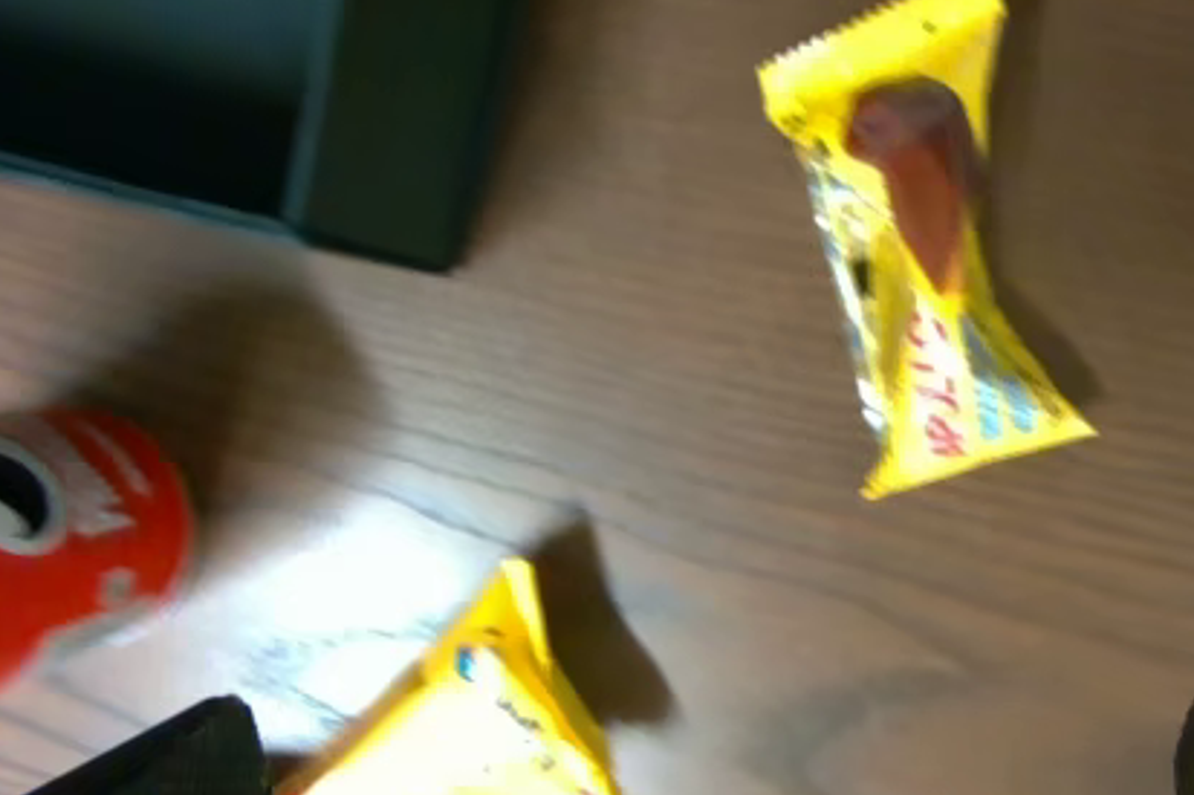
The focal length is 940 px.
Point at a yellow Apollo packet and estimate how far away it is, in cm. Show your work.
Position in the image: (877, 91)
Endpoints: (873, 13), (986, 461)
Size in pixels = √((986 − 873)² + (461 − 13)²) = 462 px
True size ≈ 10.4 cm
Distance from the camera = focal length × true size ÷ size in pixels = 940 × 10.4 ÷ 462 = 21.2 cm
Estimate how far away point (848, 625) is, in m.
0.244
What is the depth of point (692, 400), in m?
0.243
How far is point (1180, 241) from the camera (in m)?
0.230
